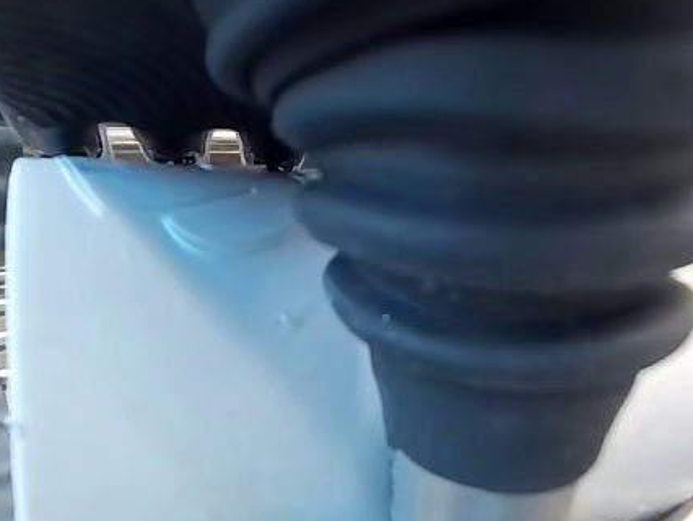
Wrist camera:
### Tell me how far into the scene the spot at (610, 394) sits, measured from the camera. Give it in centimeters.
6.3

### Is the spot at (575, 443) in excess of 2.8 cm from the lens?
Yep.

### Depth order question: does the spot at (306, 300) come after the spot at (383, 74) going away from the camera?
Yep.

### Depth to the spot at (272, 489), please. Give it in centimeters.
6.8

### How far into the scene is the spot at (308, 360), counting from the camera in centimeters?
7.4

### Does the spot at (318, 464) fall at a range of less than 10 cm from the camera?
Yep.

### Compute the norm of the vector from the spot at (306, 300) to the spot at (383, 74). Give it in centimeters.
3.7

